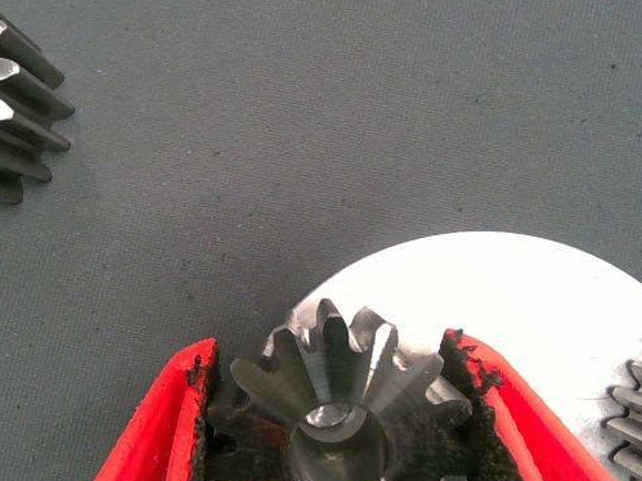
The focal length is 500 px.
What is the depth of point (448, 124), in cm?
13.4
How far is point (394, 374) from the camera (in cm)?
7.6
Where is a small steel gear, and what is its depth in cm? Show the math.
Position in the image: (337, 446)
Endpoints: (209, 419), (465, 419)
Size in pixels = 465 - 209 = 256 px
Physical size ~ 3.9 cm
Distance from the camera = focal length * physical size / size in pixels = 500 * 3.9 / 256 = 7.6 cm
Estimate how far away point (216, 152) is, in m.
0.134
